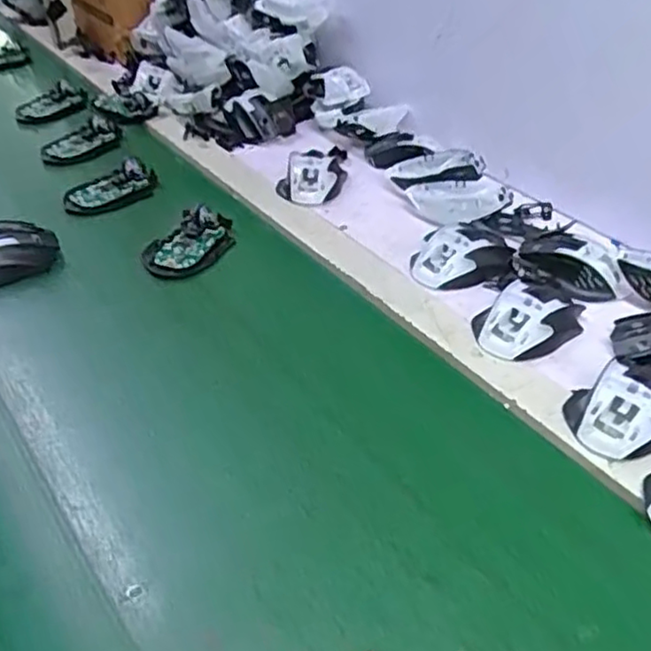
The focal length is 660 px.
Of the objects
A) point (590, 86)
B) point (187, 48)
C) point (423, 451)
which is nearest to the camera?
point (423, 451)

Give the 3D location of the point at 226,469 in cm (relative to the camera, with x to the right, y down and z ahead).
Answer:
(-7.5, 11.0, 49.4)

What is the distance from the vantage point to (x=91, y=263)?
0.700 m

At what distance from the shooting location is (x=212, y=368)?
1.919 feet

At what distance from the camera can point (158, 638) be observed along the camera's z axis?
1.302ft

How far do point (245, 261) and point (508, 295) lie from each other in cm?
26.9

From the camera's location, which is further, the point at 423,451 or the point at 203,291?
the point at 203,291

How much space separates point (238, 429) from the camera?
53.0cm

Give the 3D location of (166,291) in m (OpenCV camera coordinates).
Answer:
(-0.158, -0.032, 0.669)

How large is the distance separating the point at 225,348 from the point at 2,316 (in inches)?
8.61

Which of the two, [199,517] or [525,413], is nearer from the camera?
[199,517]

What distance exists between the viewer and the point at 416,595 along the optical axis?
1.365ft

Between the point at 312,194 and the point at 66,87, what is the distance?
492 mm

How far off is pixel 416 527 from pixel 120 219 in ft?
1.701

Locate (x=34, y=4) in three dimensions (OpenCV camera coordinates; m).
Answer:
(-0.547, -0.597, 1.338)

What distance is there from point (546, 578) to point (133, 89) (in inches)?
36.44

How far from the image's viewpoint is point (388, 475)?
485mm

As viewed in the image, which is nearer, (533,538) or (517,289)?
(533,538)

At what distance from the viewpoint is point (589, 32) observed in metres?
0.903

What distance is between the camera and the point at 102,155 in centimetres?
90.4

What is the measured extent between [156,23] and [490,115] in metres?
0.563

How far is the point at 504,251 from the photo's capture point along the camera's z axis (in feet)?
2.265

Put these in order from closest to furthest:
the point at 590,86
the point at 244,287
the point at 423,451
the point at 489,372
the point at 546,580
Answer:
the point at 546,580
the point at 423,451
the point at 489,372
the point at 244,287
the point at 590,86
